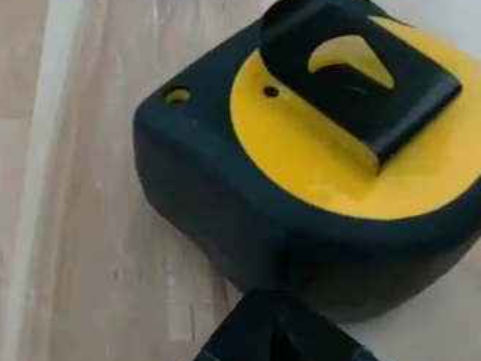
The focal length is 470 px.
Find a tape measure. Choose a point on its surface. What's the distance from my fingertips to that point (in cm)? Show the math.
Where the fingertips would meet: at (263, 302), depth ~ 10.9 cm
Tape measure: at (328, 140), depth ~ 9.9 cm
Forward = object depth - fingertip depth = 9.9 - 10.9 = -1.0 cm
Right of the fingertips ~ 1.3 cm
Down from the fingertips ~ -3.6 cm
Total distance = sqrt(forward**2 + right**2 + down**2) = sqrt((-1.0)**2 + 1.3**2 + (-3.6)**2) = 4.0 cm
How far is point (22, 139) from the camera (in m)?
0.156
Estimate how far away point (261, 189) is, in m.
0.096
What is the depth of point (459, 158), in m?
0.101
